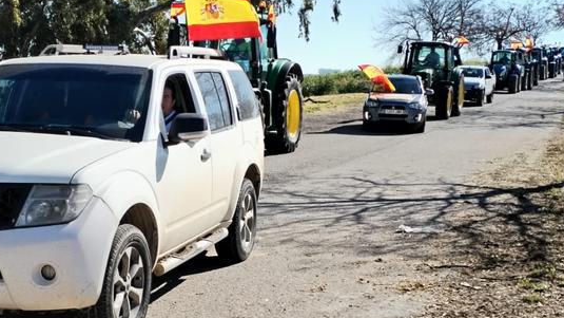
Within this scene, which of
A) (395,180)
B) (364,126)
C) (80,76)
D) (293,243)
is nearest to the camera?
(80,76)

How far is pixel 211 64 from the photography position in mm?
8054

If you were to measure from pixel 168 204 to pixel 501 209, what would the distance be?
6.43 metres

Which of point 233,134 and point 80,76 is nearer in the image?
point 80,76

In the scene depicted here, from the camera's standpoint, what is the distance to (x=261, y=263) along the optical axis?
8468 mm

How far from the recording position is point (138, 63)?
22.7 ft

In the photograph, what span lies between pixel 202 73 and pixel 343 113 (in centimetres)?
2461

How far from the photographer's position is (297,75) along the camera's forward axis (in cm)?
2071

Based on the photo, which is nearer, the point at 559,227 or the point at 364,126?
the point at 559,227

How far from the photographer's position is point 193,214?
6983 millimetres

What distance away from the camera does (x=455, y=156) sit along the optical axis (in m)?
18.7

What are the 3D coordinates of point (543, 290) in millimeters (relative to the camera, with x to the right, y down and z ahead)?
(2012, 1016, 7624)

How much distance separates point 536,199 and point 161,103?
731cm

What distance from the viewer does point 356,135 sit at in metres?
23.6

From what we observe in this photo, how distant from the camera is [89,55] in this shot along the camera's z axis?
7309 millimetres

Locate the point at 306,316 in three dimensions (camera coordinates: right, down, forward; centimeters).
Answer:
(17, 109, 670)

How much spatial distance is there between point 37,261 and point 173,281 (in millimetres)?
2619

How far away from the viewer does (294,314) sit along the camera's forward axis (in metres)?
6.74

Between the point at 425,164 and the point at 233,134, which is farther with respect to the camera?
the point at 425,164

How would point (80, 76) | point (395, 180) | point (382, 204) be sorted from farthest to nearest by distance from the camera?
point (395, 180)
point (382, 204)
point (80, 76)

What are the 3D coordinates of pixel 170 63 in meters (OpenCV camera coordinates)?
(-0.82, -0.69, 7.09)

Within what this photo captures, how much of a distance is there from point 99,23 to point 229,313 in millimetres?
26381

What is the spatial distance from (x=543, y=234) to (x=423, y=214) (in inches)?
65.4
